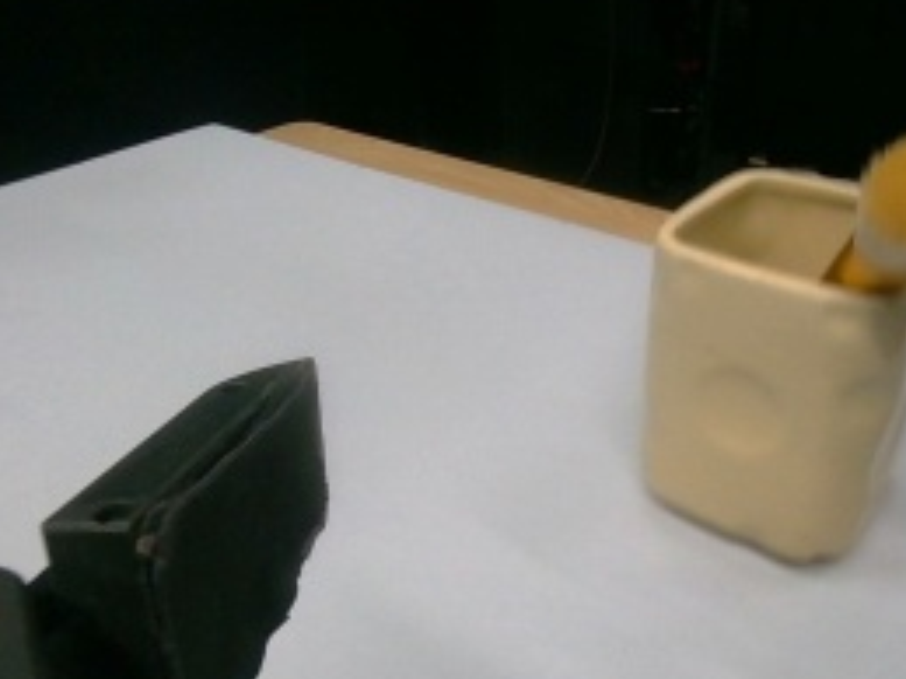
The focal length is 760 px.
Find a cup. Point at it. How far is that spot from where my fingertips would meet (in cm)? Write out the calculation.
Where the fingertips would meet: at (625, 411), depth ≈ 11.2 cm
Cup: at (778, 369), depth ≈ 22.9 cm
Ahead = object depth − fingertip depth = 22.9 − 11.2 = 11.7 cm
Right of the fingertips ≈ 5.5 cm
Down from the fingertips ≈ -0.6 cm
Total distance = √(ahead² + right² + down²) = √(11.7² + 5.5² + (-0.6)²) = 12.9 cm
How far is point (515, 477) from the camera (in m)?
0.314
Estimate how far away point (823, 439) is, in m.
0.234
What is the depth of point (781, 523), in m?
0.260
